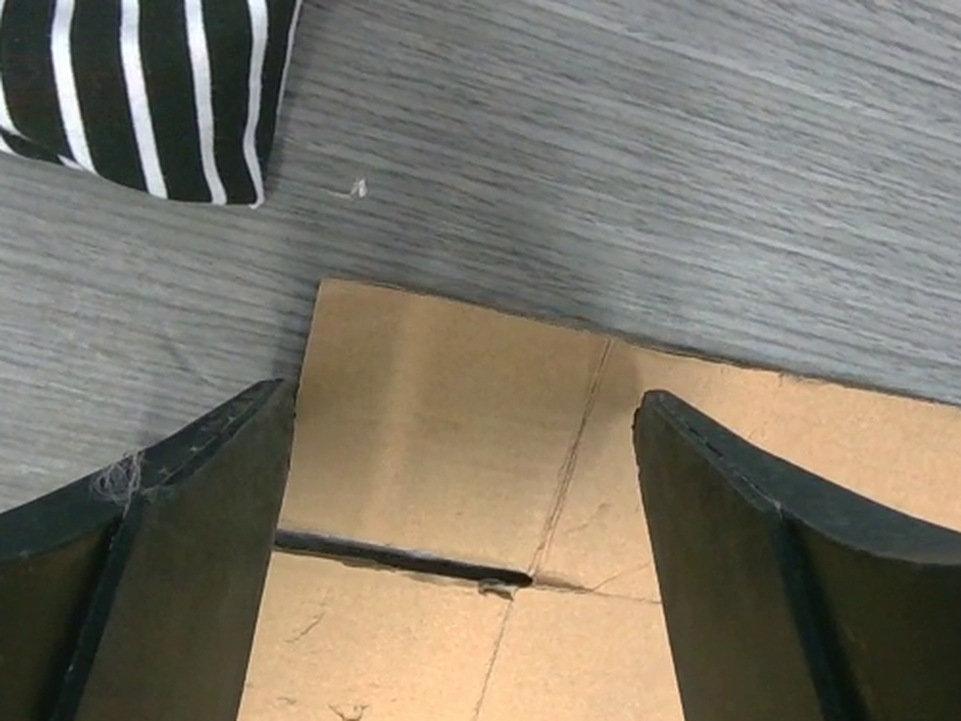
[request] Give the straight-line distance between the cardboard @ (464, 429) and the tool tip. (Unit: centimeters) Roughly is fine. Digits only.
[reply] 1
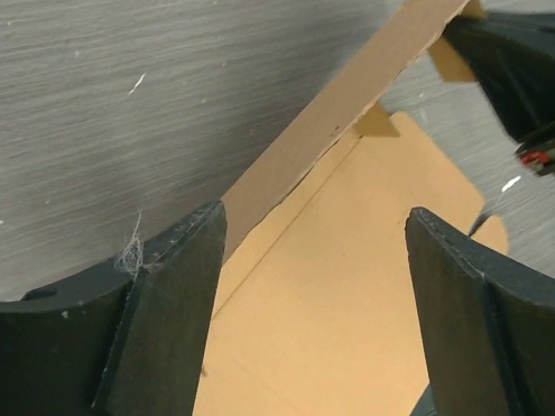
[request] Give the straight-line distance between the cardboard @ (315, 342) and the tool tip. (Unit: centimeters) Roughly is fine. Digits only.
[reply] 34
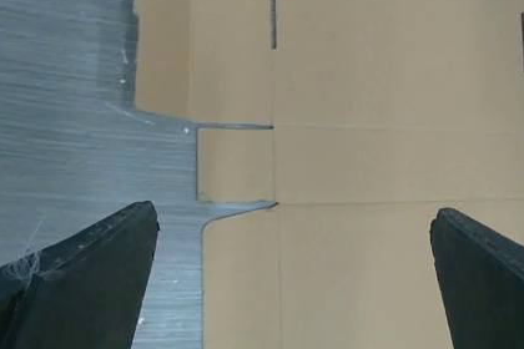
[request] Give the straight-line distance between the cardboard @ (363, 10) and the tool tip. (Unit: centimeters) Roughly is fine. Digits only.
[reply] 31
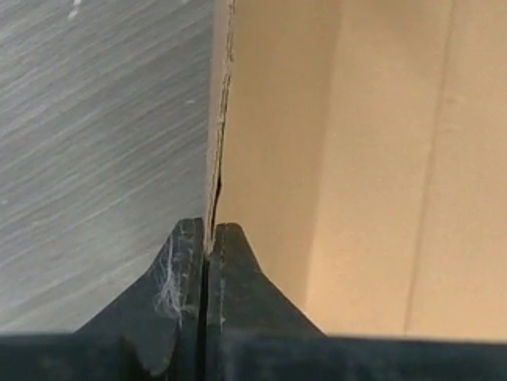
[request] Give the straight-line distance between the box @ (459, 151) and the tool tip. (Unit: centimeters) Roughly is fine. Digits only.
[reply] 24
